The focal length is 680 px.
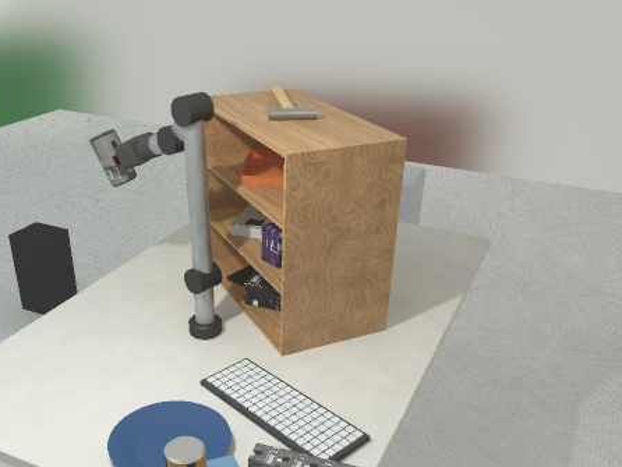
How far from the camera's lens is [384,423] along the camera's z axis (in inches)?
51.64

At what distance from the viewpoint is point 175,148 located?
1.436 m

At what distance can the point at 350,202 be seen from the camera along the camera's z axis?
1445 millimetres

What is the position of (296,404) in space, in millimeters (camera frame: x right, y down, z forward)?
(-29, 342, 1325)

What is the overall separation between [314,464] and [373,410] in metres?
0.243

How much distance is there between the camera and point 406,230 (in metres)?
2.215

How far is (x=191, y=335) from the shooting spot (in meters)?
1.569

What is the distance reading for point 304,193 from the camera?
4.531ft

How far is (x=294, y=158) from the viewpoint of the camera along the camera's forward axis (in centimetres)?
134.1

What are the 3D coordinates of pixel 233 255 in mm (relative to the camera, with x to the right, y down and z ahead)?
(-226, 65, 1969)

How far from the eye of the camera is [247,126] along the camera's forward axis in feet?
4.962

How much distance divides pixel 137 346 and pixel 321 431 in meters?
0.514

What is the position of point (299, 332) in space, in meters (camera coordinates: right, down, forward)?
(-0.027, 0.223, 1.511)

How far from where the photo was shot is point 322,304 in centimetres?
151.3
